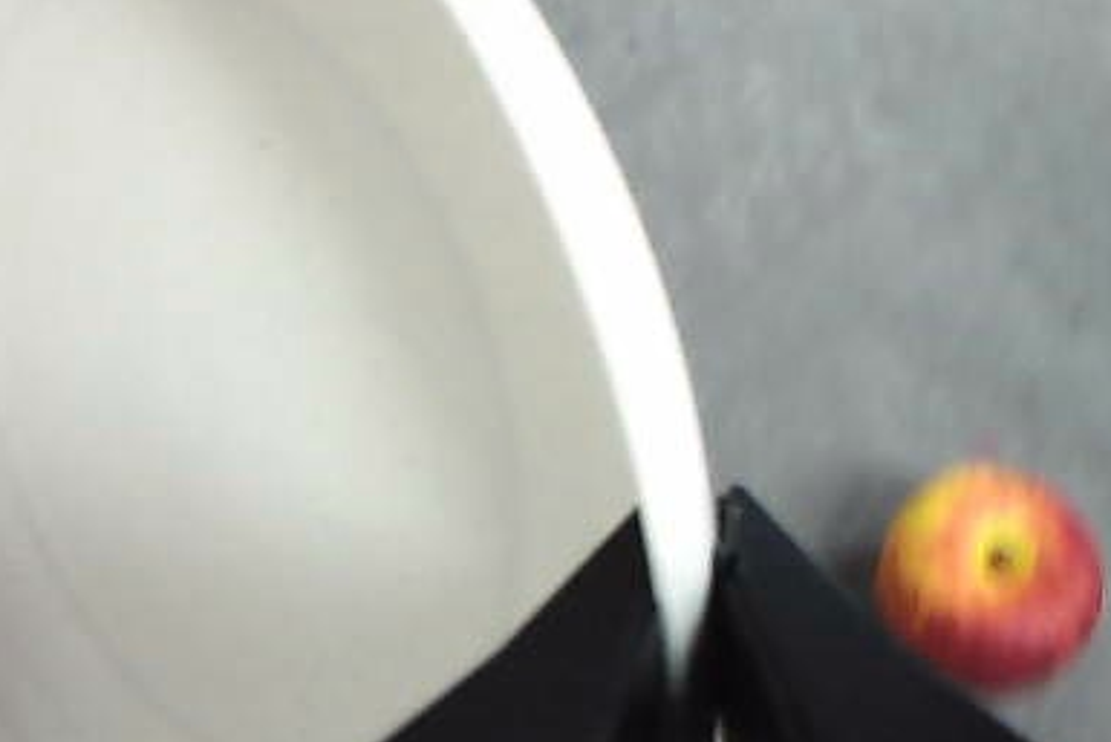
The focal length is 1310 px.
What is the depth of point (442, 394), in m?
0.165
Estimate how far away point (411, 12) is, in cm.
14.0
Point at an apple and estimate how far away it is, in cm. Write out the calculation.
Position in the image: (985, 581)
Edges: (901, 508), (1083, 641)
Span in pixels = sqrt((1083 - 901)^2 + (641 - 508)^2) = 225 px
Physical span: about 7.0 cm
Distance = focal length * physical span / span in pixels = 1310 * 7.0 / 225 = 40.8 cm
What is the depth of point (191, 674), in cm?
19.3
